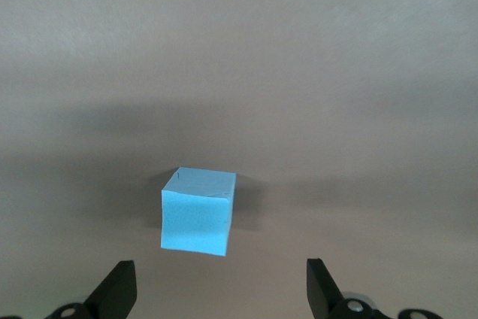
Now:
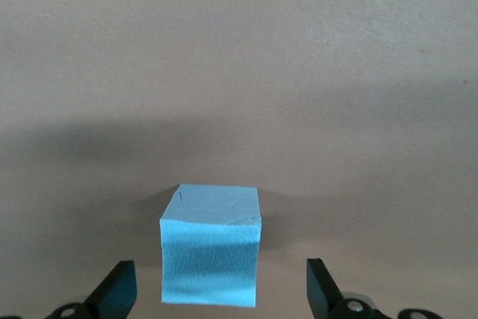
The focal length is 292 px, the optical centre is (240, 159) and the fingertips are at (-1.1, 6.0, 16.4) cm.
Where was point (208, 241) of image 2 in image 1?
[193, 207]
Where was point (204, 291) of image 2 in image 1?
[190, 242]
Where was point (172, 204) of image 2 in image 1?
[171, 180]
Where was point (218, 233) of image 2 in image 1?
[200, 202]
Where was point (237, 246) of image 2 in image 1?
[213, 212]
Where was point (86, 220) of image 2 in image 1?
[106, 190]
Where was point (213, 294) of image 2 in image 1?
[196, 244]
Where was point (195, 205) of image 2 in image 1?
[188, 182]
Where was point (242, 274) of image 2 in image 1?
[216, 231]
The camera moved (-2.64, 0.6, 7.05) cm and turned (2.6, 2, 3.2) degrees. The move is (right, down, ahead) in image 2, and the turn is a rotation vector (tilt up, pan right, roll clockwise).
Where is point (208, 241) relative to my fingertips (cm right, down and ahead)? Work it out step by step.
Match in image 1: (193, 207)
Lens distortion: small
With the camera's turn undone = (193, 207) rotated by (-2.6, -2, -3.2) degrees = (185, 224)
Parallax in x = 185 − 208 = -23 px
Pixels from centre = 185 − 240 = -55 px
Depth = (focal length × move right − pixels from centre × move ahead) ÷ parallax = (292 × (-2.64) − (-55) × 7.05) ÷ (-23) = (-770.88 − (-387.75)) ÷ (-23) = -383.13 ÷ (-23) = 16.7 cm
Right of the camera = (x − centre x) × depth ÷ focal length = (208 − 240) × 16.7 ÷ 292 = -1.8 cm
Down from the camera = (y − centre y) × depth ÷ focal length = (241 − 159) × 16.7 ÷ 292 = 4.7 cm
Offset = (right, down, depth) − fingertips = (-1.8, 4.7, 16.7) − (-1.1, 6.0, 16.4) = (-0.7, -1.3, 0.3) cm
If I closed now, would that point be between the fingertips? maybe
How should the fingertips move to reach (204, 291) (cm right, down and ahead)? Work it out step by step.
Match in image 1: (190, 242)
Lens distortion: small
With the camera's turn undone = (190, 242) rotated by (-2.6, -2, -3.2) degrees = (184, 260)
Parallax in y = 260 − 291 = -31 px
Pixels from centre = 260 − 159 = 101 px
Depth = (focal length × move down − pixels from centre × move ahead) ÷ parallax = (292 × 0.6 − 101 × 7.05) ÷ (-31) = (175.2 − 712.05) ÷ (-31) = -536.85 ÷ (-31) = 17.3 cm
Right of the camera = (x − centre x) × depth ÷ focal length = (204 − 240) × 17.3 ÷ 292 = -2.1 cm
Down from the camera = (y − centre y) × depth ÷ focal length = (291 − 159) × 17.3 ÷ 292 = 7.8 cm
Offset = (right, down, depth) − fingertips = (-2.1, 7.8, 17.3) − (-1.1, 6.0, 16.4) = (-1.0, 1.8, 0.9) cm
If I closed now, would that point be between the fingertips? no
